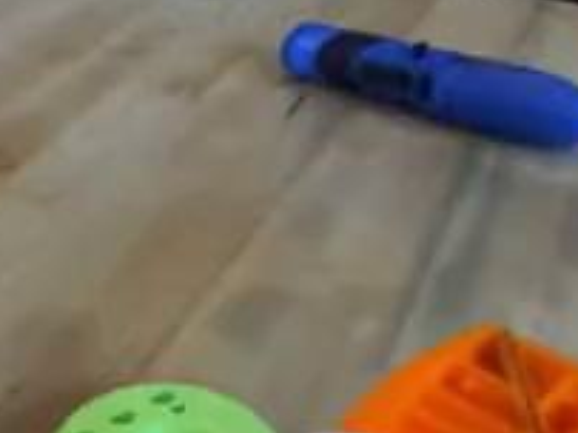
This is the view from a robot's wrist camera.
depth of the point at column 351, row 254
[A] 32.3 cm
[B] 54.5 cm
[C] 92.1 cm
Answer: [B]
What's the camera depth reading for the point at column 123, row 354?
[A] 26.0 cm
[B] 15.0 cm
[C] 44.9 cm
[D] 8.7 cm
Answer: [C]
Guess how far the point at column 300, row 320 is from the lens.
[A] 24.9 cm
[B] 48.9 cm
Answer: [B]
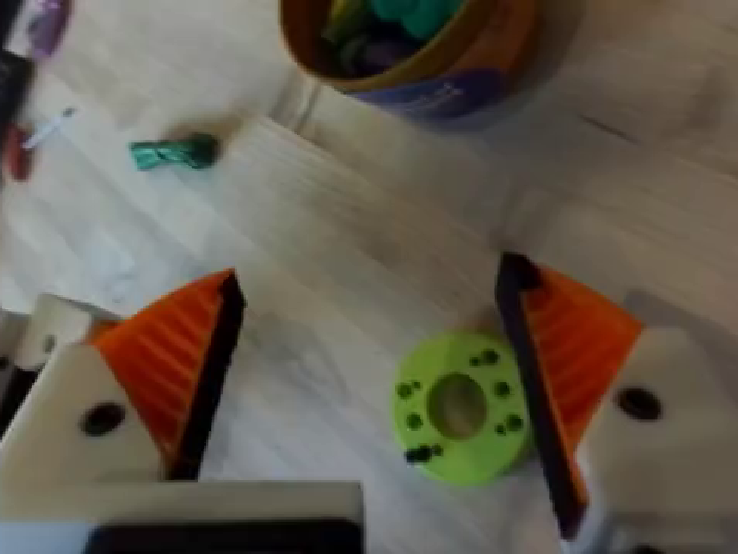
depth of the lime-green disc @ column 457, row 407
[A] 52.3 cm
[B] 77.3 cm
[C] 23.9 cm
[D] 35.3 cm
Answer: [D]
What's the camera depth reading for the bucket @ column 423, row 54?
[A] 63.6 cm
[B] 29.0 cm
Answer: [B]
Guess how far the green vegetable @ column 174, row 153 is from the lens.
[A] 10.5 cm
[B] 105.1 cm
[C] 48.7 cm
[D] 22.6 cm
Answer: [C]
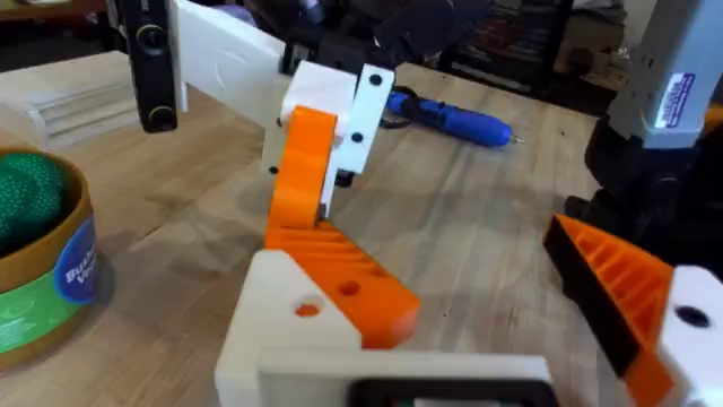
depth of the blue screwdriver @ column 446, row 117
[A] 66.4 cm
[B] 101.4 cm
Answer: [A]
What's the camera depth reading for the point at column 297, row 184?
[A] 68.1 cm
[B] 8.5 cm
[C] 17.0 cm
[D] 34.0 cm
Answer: [C]
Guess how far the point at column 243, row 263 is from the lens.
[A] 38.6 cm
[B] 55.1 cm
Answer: [A]
